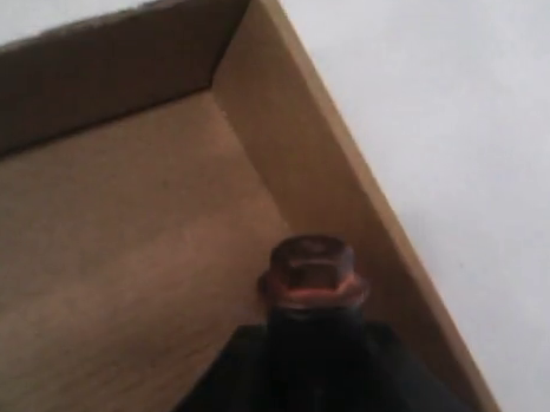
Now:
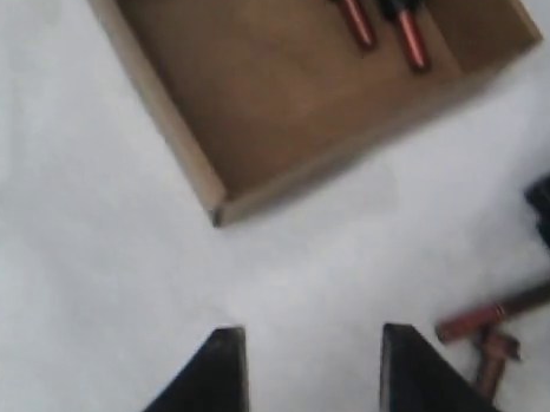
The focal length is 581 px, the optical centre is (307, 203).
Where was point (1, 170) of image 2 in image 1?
out of view
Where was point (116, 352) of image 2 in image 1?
out of view
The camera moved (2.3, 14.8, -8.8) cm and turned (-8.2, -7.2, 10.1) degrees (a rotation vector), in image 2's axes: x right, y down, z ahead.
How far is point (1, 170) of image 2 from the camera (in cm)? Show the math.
Match in image 1: out of view, so can't triangulate
Estimated depth ≈ 22.2 cm
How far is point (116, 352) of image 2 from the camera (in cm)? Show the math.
Match in image 1: out of view, so can't triangulate
Estimated depth ≈ 21.7 cm
